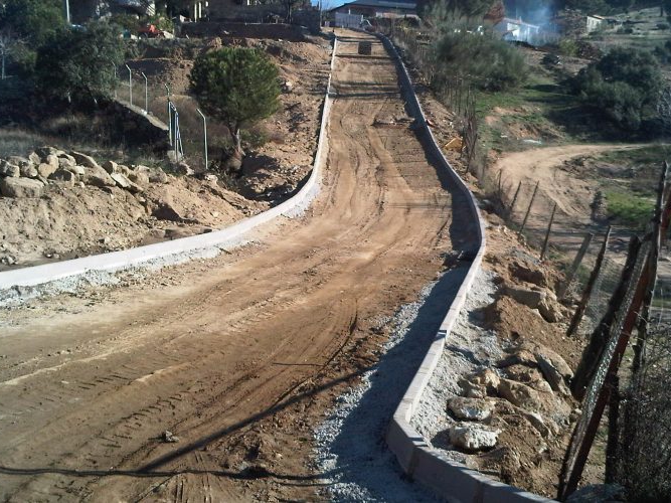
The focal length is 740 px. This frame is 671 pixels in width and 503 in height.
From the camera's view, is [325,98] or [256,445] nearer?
[256,445]

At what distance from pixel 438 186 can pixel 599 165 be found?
1534 cm

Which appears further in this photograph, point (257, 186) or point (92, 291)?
point (257, 186)

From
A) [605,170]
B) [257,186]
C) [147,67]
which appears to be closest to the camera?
[257,186]

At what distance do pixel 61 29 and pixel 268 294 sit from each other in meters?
25.3

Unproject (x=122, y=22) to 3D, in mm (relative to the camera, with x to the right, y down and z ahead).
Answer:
(-14593, -15660, 50800)

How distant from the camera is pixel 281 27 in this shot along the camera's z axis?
52.1 m

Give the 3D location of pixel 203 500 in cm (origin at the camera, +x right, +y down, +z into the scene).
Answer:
(-96, 181, 539)

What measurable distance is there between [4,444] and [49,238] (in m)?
6.37

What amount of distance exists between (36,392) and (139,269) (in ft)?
15.2

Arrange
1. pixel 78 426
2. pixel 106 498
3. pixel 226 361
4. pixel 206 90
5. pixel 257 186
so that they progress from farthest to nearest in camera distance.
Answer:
pixel 206 90 > pixel 257 186 > pixel 226 361 > pixel 78 426 > pixel 106 498

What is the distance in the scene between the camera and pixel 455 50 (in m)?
40.9

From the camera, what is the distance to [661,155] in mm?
34636

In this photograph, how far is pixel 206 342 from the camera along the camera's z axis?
873 cm

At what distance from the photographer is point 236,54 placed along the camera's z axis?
23120 mm

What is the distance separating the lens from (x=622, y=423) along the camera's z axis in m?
5.44

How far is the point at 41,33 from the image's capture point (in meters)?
45.1

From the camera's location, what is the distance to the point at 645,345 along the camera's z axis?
527 cm

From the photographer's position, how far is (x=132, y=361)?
794 centimetres

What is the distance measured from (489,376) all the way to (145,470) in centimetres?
366

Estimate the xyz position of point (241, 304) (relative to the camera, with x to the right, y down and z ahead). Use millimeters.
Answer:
(-1315, 742, 10426)

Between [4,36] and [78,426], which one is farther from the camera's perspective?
[4,36]

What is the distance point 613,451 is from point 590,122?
132 ft
